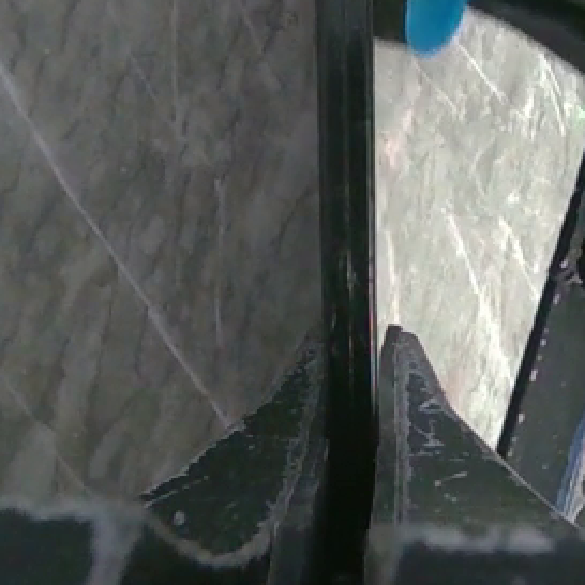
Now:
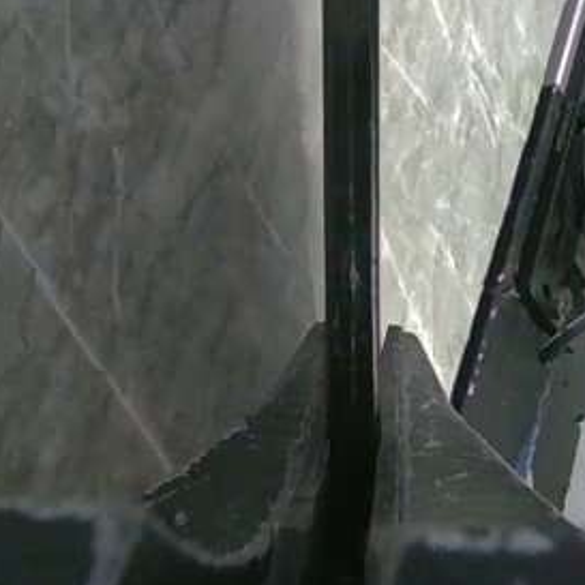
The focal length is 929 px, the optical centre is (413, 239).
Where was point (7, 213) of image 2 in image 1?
[122, 255]
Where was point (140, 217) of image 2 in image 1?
[240, 245]
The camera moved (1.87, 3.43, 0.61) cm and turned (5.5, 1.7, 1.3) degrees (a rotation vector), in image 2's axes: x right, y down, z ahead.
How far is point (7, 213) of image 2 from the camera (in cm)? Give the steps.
Match in image 1: (122, 255)
Lens distortion: small
Corrected for the turn = (122, 255) rotated by (-5.5, -1.7, -1.3) degrees = (91, 352)
Shift in y = 352 − 213 = 139 px
Pixels from centre = 352 − 239 = 113 px
Depth = (focal length × move down − pixels from centre × move ahead) ÷ shift = (929 × 3.43 − 113 × 0.61) ÷ 139 = (3186.47 − 68.93) ÷ 139 = 3117.54 ÷ 139 = 22.4 cm
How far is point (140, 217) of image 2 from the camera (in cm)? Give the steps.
Match in image 1: (240, 245)
Lens distortion: small
Corrected for the turn = (240, 245) rotated by (-5.5, -1.7, -1.3) degrees = (211, 339)
Shift in y = 339 − 217 = 122 px
Pixels from centre = 339 − 239 = 100 px
Depth = (focal length × move down − pixels from centre × move ahead) ÷ shift = (929 × 3.43 − 100 × 0.61) ÷ 122 = (3186.47 − 61) ÷ 122 = 3125.47 ÷ 122 = 25.6 cm
